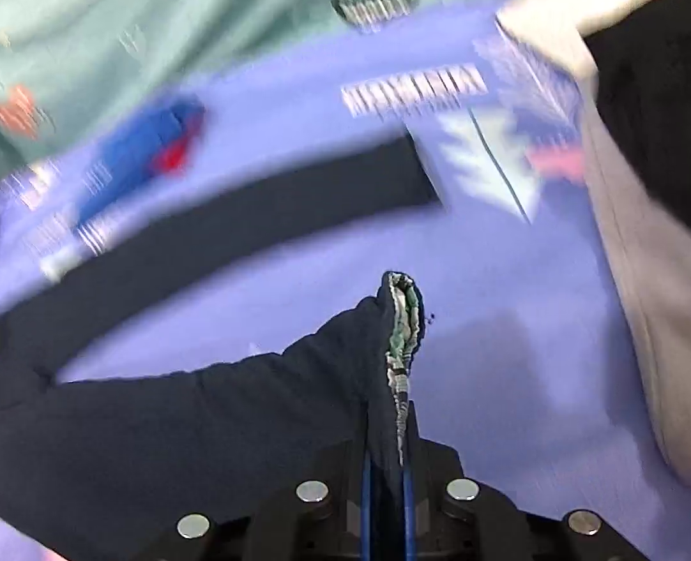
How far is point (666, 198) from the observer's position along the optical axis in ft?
0.658

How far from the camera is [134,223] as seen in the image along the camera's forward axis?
457 mm

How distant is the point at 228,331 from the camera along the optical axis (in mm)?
303

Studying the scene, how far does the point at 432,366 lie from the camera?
9.13 inches

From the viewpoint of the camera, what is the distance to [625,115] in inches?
8.71

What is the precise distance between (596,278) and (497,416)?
0.122 metres

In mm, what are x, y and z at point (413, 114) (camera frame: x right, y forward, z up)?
(72, 413, 189)

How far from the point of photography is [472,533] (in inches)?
2.53

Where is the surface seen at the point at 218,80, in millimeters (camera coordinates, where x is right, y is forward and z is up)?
(-215, 567, 330)

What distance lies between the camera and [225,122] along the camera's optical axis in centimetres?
50.0

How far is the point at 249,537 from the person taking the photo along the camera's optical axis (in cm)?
6.2

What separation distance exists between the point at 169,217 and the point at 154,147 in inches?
4.65

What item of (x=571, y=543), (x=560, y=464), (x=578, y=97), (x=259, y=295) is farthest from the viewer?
(x=578, y=97)

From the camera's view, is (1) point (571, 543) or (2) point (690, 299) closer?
(1) point (571, 543)

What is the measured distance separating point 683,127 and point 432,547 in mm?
282

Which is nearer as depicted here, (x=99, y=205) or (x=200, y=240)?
(x=200, y=240)

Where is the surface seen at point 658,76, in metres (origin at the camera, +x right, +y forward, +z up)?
(0.219, 0.189, 0.159)

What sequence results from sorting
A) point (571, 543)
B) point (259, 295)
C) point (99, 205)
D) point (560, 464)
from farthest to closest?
point (99, 205), point (259, 295), point (560, 464), point (571, 543)

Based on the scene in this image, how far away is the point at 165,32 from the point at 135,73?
0.099 metres

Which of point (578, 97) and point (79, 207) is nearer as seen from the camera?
point (578, 97)

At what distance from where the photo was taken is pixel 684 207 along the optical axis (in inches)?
7.32

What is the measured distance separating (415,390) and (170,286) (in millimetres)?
261

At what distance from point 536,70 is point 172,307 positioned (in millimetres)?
497
